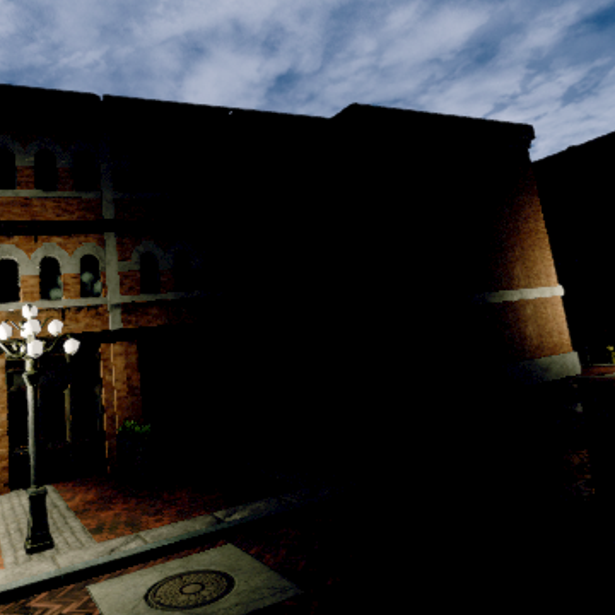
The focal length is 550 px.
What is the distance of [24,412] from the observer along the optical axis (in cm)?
1265

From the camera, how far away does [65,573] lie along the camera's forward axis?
7345mm

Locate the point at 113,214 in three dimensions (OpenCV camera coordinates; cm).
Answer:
(-515, -249, 1377)

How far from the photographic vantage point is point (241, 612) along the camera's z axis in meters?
6.27

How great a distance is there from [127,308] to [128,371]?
1609 millimetres

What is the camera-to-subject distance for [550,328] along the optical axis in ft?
75.8

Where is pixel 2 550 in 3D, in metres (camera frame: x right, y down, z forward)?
(-4.71, 3.69, 8.42)

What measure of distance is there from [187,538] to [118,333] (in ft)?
21.7

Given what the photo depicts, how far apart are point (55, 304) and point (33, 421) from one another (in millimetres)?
5202

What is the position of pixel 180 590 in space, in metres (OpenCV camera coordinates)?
(-1.58, 3.35, 6.91)

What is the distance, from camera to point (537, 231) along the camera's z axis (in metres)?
23.5

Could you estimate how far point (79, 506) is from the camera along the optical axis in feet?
34.9

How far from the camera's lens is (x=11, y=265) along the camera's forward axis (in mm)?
12606

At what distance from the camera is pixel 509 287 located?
2214cm

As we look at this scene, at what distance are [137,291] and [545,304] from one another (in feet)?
54.3

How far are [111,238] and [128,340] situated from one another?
2.70 meters

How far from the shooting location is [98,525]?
937 cm
